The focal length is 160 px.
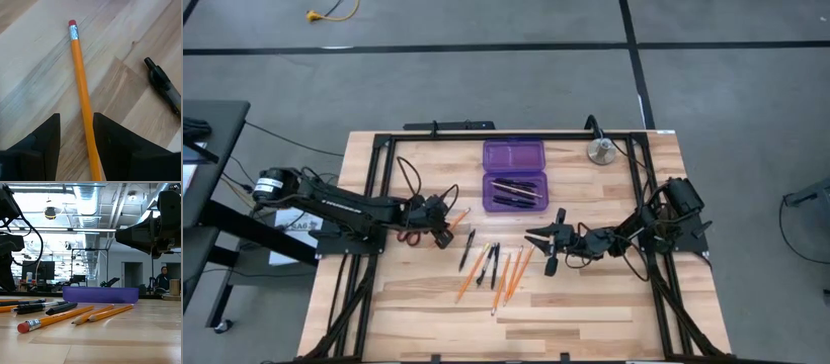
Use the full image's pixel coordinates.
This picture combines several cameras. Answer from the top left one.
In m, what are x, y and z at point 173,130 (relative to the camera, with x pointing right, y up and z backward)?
(0.070, -0.035, -0.152)

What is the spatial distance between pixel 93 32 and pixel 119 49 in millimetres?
29

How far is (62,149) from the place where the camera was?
12.4 centimetres

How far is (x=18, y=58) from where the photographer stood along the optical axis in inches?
5.07

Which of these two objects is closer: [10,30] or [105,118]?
[105,118]

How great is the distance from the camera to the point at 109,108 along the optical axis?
0.462ft

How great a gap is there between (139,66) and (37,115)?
10.0cm

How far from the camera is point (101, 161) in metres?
0.09

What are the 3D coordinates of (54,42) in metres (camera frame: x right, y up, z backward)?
(-0.032, 0.042, -0.140)

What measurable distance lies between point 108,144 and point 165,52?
12.1cm

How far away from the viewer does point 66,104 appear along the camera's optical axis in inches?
5.19

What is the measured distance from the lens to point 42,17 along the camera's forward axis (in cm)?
14.2

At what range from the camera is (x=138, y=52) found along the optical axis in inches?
6.28

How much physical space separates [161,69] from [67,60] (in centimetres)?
8.2

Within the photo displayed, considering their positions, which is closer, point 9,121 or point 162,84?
point 9,121

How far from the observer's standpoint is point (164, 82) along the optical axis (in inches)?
5.93

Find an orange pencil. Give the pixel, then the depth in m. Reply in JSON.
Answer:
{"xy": [81, 95], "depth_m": 0.134}

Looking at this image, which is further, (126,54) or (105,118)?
(126,54)
